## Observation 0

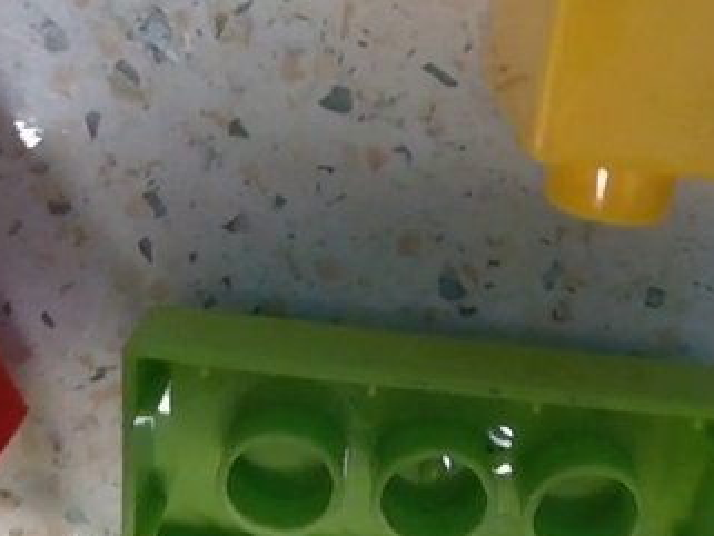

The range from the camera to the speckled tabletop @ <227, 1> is 8.3 centimeters.
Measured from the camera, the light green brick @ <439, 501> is 9.4 centimeters away.
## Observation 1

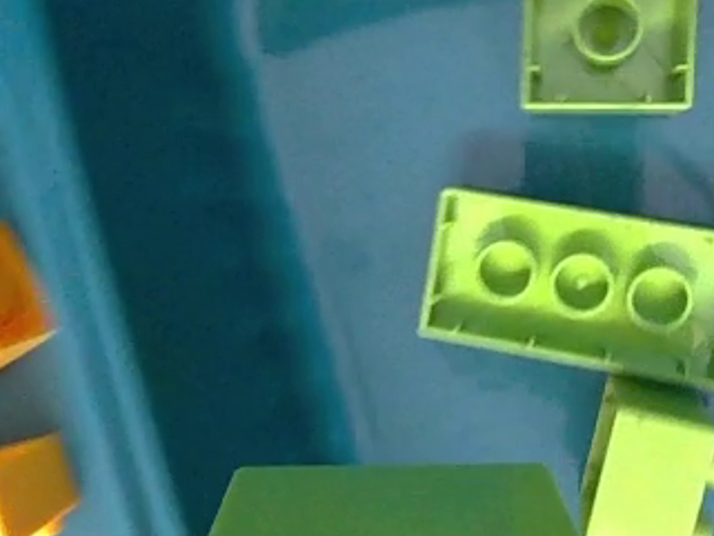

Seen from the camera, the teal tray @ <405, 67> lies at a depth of 19.6 centimeters.
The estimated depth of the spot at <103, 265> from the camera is 15.1 centimeters.
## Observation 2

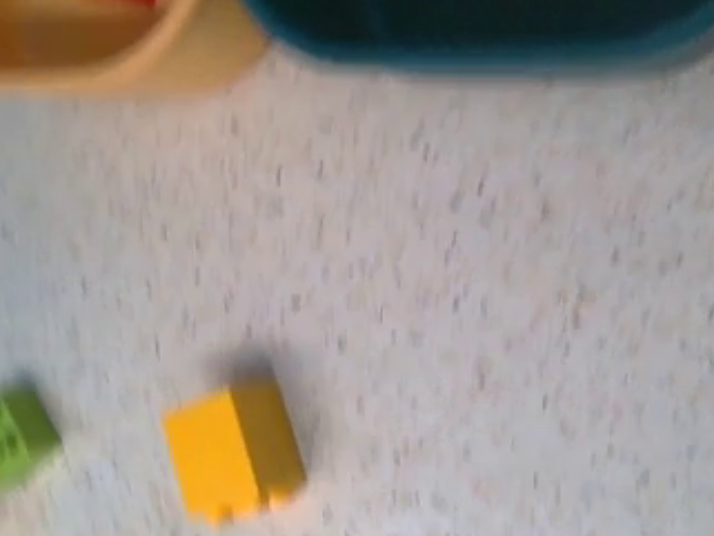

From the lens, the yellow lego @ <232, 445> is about 29.4 centimeters away.
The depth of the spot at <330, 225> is 31.8 centimeters.
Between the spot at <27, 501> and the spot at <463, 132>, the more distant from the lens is the spot at <27, 501>.
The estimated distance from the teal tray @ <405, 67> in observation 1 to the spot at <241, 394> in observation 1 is 8.1 centimeters.
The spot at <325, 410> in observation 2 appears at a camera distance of 31.4 centimeters.
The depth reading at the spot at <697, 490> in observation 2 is 25.5 centimeters.
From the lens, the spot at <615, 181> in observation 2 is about 27.2 centimeters away.
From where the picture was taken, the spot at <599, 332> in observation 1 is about 18.2 centimeters away.
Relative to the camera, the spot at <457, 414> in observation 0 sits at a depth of 9.1 centimeters.
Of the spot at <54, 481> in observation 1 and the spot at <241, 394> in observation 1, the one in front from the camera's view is the spot at <241, 394> in observation 1.
